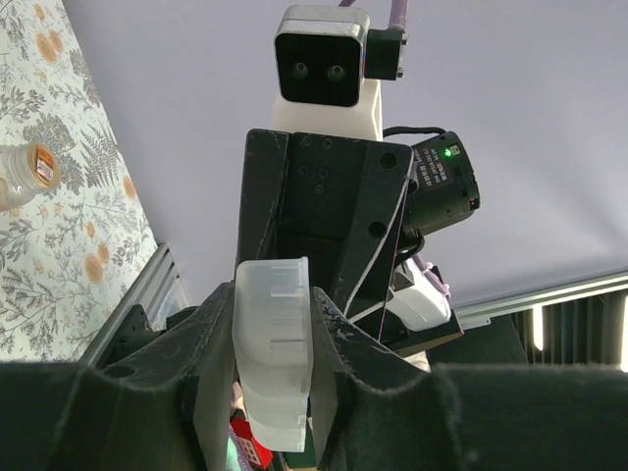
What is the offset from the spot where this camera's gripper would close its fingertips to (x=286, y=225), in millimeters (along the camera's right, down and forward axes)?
(1, -26, 71)

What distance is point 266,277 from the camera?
13.2 cm

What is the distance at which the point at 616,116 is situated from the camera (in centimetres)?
78.1

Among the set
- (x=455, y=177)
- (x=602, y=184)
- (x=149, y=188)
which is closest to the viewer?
(x=455, y=177)

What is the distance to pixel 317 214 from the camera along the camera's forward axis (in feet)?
0.71

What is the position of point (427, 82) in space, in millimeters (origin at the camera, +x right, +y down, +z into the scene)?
(190, -259, 735)

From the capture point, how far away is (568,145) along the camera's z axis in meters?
0.79

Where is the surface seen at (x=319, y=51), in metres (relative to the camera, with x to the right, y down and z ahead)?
(0.002, -0.086, 0.199)

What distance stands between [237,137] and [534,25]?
520 millimetres

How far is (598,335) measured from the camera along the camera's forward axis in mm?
2780

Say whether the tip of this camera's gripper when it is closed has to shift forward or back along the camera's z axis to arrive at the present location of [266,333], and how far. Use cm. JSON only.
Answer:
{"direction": "back", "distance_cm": 2.8}

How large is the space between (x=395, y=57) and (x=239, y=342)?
0.496 ft

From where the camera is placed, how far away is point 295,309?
0.12 m

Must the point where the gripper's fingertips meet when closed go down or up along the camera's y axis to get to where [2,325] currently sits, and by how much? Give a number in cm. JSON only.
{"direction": "down", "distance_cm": 6.0}

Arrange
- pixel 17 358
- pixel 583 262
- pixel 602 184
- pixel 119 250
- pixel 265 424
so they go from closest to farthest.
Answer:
pixel 265 424, pixel 17 358, pixel 119 250, pixel 602 184, pixel 583 262

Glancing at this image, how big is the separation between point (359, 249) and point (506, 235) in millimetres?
758

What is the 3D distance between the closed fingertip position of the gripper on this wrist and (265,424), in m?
0.05

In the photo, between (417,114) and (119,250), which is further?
(417,114)

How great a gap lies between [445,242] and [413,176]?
60.4 centimetres

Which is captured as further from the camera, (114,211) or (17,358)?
(114,211)

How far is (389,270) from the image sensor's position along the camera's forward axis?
0.689 ft

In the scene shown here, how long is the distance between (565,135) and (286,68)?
74.4 cm

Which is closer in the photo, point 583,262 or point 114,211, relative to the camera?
point 114,211

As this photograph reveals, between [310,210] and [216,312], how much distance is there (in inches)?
4.56

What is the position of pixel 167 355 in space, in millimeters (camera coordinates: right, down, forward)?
(-29, 24, 80)

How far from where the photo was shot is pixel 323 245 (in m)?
0.22

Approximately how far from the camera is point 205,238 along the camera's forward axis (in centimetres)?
81.9
